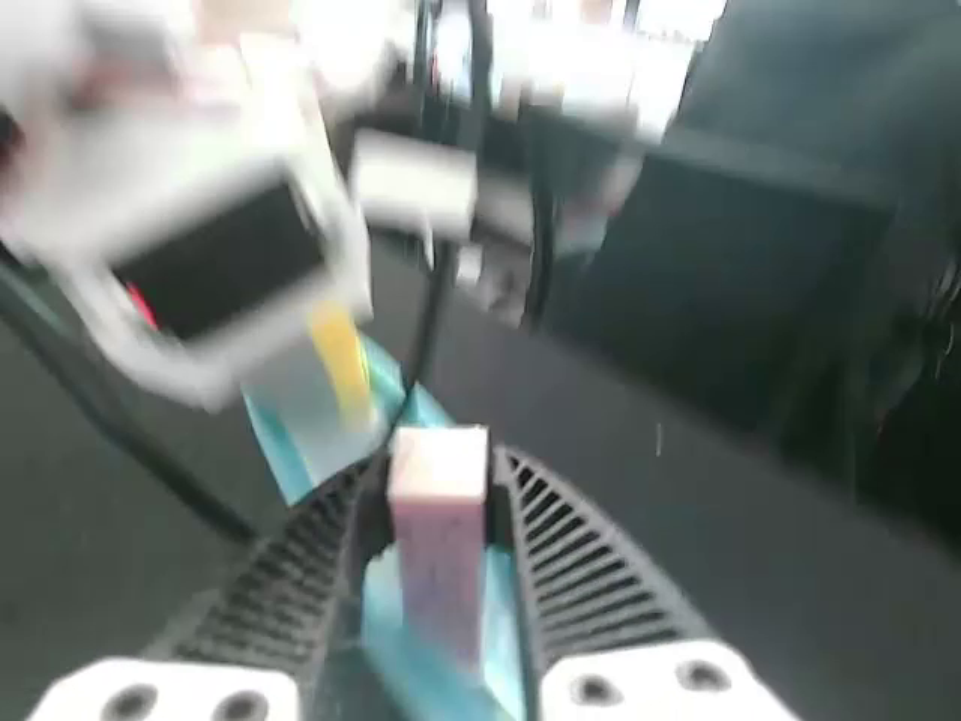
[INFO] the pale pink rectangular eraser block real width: 16 millimetres
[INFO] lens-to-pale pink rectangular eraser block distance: 129 millimetres
